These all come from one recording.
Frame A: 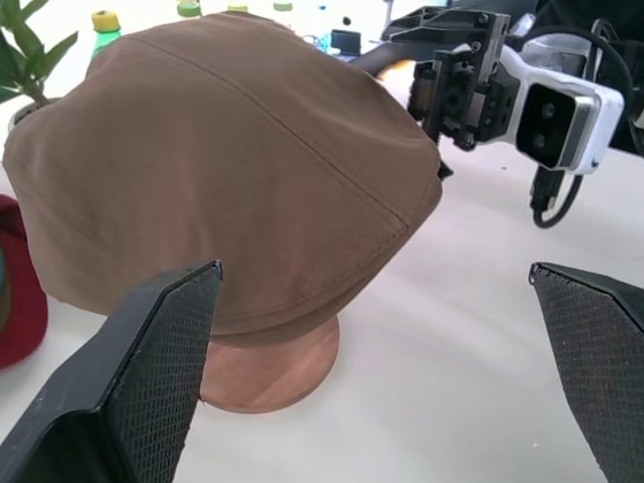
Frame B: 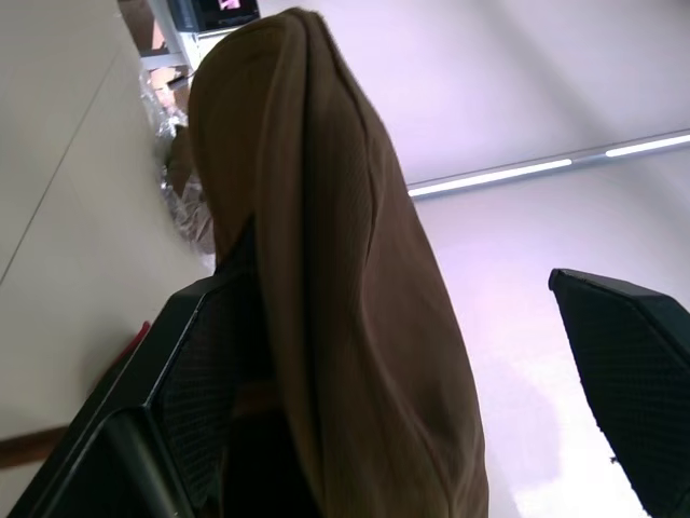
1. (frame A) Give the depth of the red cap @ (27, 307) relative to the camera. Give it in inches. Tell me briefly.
It's about 15.9 inches away.
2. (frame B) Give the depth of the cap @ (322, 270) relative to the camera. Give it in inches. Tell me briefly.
Approximately 3.1 inches.
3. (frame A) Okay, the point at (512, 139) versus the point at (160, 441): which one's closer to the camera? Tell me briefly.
The point at (160, 441).
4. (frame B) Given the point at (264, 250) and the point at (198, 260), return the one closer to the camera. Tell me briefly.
Pretty sure it's the point at (264, 250).
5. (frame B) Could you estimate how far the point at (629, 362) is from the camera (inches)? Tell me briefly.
It's roughly 2.9 inches from the lens.
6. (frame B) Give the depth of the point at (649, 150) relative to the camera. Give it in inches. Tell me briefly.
About 39.5 inches.
